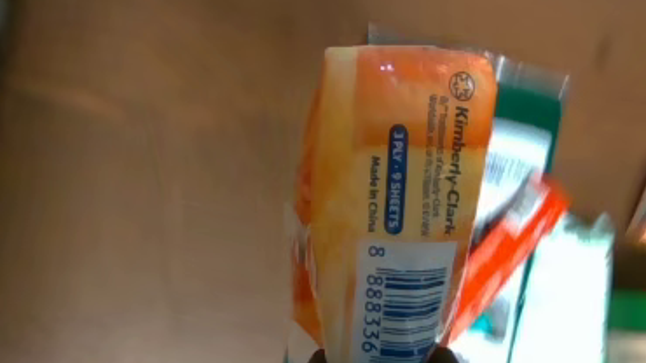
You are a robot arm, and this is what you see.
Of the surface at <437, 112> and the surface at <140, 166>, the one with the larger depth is the surface at <140, 166>.
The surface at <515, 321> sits 13.6 in from the camera.
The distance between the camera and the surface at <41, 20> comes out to 14.2 in.
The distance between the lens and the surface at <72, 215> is 13.6 in.
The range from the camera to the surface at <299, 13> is 15.1 in.
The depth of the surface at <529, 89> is 14.7 in.
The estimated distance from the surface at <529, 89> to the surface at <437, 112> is 13.1 in.
